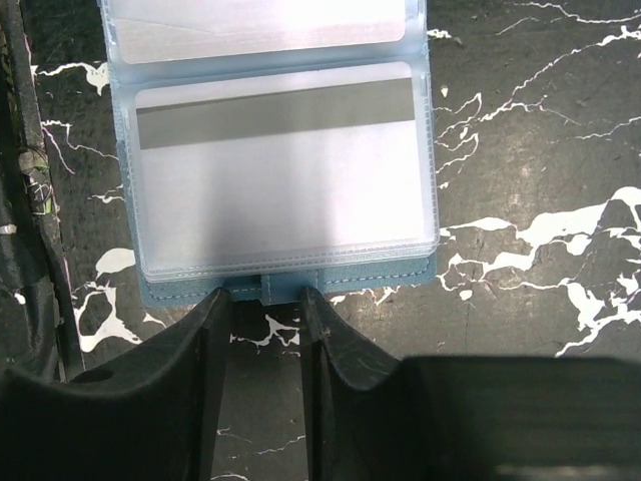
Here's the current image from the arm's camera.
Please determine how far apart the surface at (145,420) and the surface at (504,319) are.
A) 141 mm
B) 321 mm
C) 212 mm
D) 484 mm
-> A) 141 mm
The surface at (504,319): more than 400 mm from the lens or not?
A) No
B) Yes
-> A) No
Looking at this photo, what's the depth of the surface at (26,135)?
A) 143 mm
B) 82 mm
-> A) 143 mm
